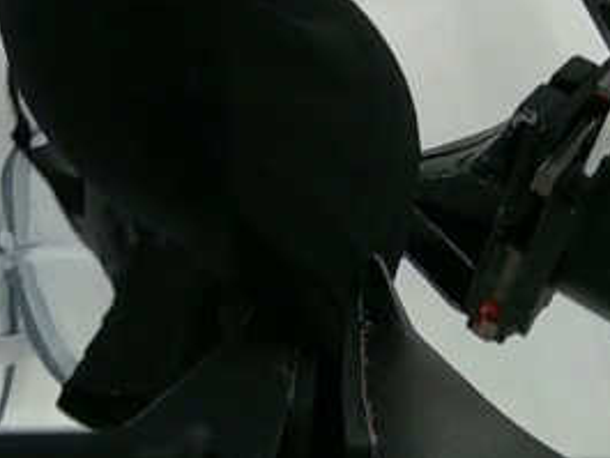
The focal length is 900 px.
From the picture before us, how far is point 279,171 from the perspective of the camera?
13.3 centimetres

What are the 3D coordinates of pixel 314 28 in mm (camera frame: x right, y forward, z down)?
(1, 144, -33)

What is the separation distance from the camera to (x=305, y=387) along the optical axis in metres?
0.092

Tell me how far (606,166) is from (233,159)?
20.9cm

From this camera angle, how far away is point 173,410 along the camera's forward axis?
0.282 feet

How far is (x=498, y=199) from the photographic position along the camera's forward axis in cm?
32.8

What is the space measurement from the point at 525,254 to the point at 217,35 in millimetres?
205

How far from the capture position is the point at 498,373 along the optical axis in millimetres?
566

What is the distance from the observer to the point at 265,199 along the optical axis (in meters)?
0.131

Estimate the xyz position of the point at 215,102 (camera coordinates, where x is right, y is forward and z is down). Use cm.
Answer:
(-1.3, 13.2, -1.9)

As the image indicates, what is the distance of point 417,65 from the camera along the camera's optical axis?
0.578m

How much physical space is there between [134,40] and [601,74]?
0.232 metres

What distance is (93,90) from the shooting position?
0.440 ft

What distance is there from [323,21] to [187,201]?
39 millimetres

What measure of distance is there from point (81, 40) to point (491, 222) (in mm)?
231

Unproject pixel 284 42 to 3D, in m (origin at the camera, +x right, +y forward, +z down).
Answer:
(-0.003, 0.139, -0.029)

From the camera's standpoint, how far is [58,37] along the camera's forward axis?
0.442 feet

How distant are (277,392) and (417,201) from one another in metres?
0.283
